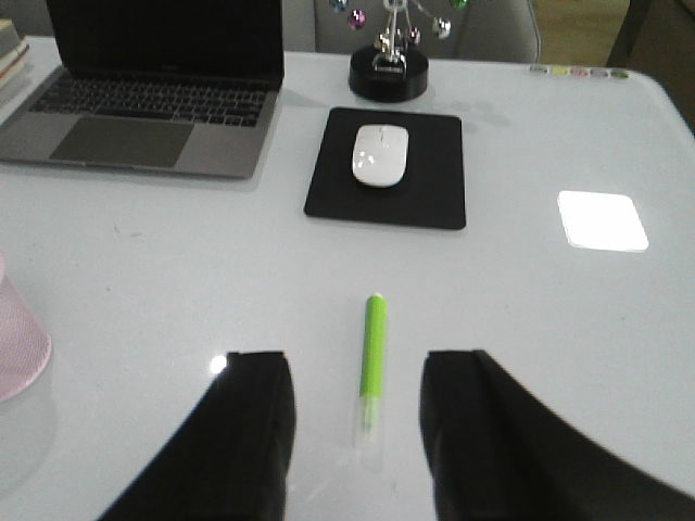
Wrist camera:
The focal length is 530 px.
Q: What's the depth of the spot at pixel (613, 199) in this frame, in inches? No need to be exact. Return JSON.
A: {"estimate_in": 22}
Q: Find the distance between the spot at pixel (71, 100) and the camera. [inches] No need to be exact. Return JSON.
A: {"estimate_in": 26}
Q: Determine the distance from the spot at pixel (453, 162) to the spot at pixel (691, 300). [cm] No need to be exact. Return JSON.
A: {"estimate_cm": 26}
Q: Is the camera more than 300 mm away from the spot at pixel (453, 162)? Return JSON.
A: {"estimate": true}
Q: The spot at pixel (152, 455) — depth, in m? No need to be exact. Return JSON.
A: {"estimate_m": 0.37}
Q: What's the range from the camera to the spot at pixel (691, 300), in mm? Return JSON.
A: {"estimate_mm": 475}
